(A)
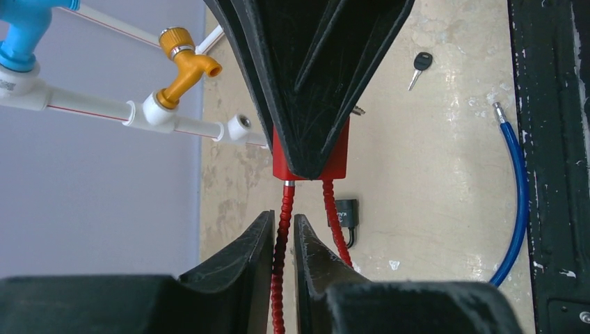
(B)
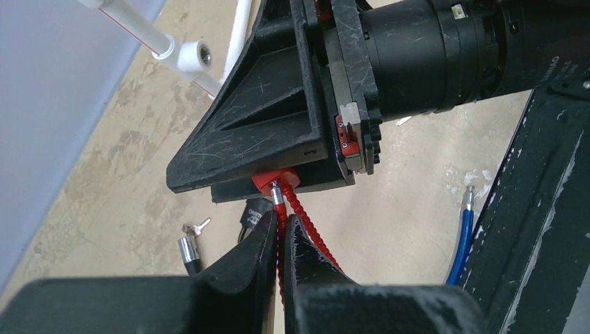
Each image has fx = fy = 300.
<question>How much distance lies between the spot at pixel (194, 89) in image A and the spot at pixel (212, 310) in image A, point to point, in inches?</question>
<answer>roughly 34.6 inches</answer>
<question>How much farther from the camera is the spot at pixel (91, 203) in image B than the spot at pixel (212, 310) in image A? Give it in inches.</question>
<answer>20.8 inches</answer>
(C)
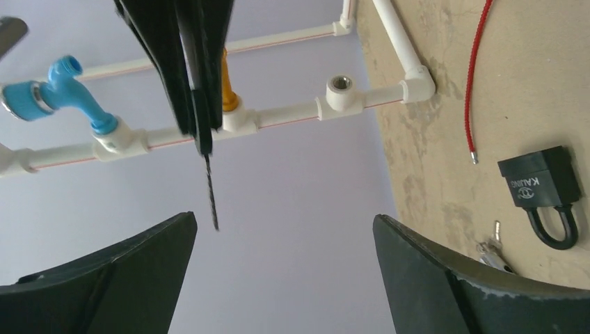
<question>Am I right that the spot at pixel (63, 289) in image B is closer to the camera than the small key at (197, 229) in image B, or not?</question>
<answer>yes</answer>
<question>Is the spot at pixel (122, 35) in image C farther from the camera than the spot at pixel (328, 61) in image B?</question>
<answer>yes</answer>
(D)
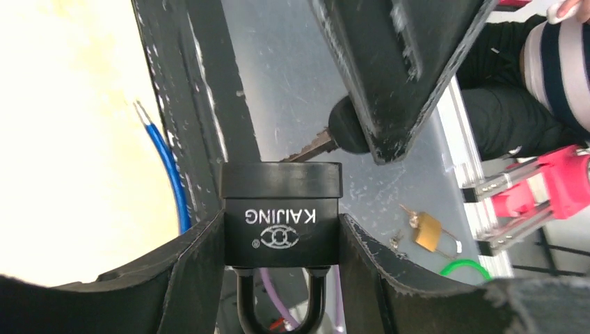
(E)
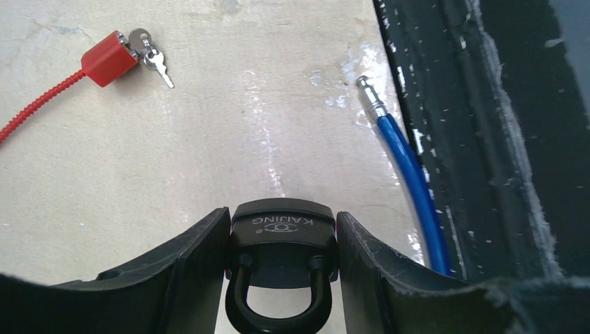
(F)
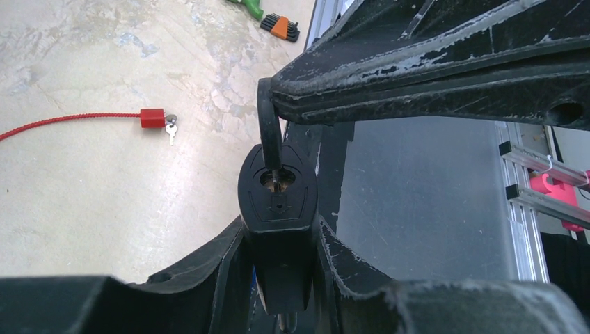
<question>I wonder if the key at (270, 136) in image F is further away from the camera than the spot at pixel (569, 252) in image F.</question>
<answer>no</answer>
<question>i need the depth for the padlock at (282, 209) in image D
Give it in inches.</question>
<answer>roughly 5.0 inches</answer>
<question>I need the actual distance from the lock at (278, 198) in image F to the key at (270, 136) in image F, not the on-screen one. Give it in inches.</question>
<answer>roughly 0.9 inches</answer>
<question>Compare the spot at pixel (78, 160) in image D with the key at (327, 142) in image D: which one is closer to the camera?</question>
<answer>the key at (327, 142) in image D</answer>
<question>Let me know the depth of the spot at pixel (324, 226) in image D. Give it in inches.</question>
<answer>roughly 5.1 inches</answer>
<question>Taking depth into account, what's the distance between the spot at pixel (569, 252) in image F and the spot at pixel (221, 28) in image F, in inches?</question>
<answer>roughly 39.9 inches</answer>
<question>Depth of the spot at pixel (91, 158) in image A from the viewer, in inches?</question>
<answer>roughly 25.2 inches</answer>
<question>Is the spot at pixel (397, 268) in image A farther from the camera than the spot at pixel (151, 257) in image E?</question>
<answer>yes</answer>
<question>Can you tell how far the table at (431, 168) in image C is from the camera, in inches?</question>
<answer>roughly 19.2 inches</answer>
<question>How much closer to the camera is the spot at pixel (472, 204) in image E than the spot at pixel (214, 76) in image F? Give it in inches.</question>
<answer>12.0 inches</answer>
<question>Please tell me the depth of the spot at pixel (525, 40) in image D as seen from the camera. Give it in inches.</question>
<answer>roughly 31.5 inches</answer>
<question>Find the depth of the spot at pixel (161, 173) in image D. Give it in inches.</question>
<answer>roughly 14.2 inches</answer>
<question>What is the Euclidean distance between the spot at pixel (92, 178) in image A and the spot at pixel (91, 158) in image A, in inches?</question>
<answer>roughly 1.7 inches</answer>
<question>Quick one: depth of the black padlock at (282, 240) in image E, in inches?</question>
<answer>roughly 5.1 inches</answer>
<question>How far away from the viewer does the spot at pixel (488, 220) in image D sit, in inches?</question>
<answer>roughly 24.5 inches</answer>
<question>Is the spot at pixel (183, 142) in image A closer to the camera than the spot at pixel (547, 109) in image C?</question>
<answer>no</answer>
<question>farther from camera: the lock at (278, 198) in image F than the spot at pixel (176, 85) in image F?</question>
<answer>no</answer>
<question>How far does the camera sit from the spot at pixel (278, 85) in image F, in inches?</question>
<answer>roughly 3.1 inches</answer>
